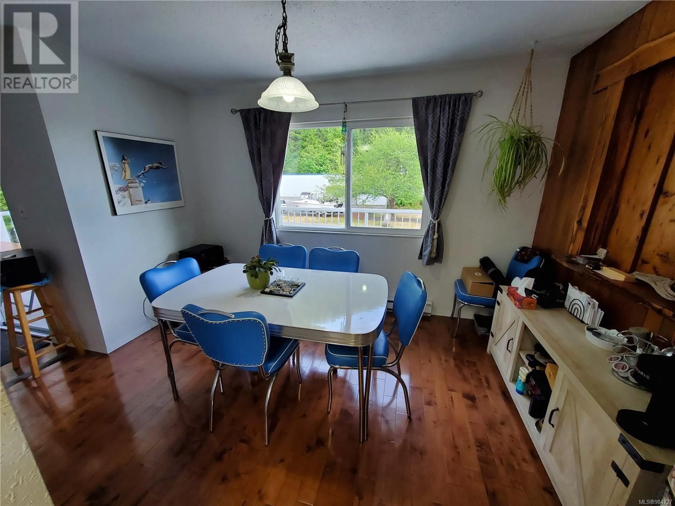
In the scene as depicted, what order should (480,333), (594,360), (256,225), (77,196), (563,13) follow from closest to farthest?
(594,360) → (563,13) → (77,196) → (480,333) → (256,225)

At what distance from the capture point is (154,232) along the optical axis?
2.73 m

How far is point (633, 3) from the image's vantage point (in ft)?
4.92

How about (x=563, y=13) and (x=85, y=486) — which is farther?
(x=563, y=13)

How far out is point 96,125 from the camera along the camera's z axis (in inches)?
84.4

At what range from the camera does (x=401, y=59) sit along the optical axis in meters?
2.23

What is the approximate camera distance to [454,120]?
2.44 m

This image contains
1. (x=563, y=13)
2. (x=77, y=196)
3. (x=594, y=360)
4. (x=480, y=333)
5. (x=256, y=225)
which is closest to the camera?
(x=594, y=360)

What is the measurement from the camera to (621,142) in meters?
1.67

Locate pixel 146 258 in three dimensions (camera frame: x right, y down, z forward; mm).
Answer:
(-1951, 55, 2660)

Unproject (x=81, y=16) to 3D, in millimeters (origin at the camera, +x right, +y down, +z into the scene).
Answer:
(-1599, -1478, 1627)

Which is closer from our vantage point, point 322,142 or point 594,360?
point 594,360

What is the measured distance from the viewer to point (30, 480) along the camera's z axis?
0.49m

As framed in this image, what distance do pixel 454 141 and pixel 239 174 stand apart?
2.41 meters

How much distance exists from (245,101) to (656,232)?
3.54 meters

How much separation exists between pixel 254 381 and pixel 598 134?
3.05 m

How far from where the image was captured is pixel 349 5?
1546 millimetres

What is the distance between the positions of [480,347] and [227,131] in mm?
3573

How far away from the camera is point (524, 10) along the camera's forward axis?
1.56 meters

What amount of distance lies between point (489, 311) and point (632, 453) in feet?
7.10

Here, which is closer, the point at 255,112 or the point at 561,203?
the point at 561,203

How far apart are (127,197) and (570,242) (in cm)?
379

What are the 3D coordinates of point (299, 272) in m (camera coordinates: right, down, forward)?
(-0.32, 0.16, 2.15)
